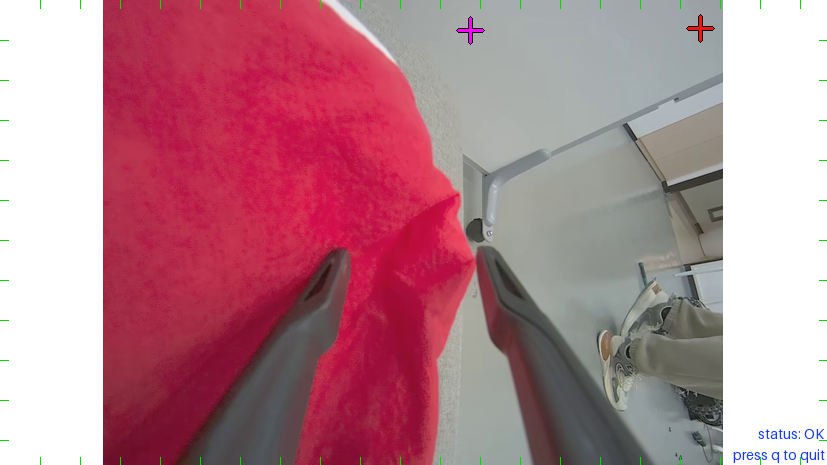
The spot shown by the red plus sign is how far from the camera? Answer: 50.8 cm
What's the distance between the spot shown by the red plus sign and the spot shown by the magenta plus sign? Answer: 37.3 cm
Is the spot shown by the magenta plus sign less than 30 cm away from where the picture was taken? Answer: Nope
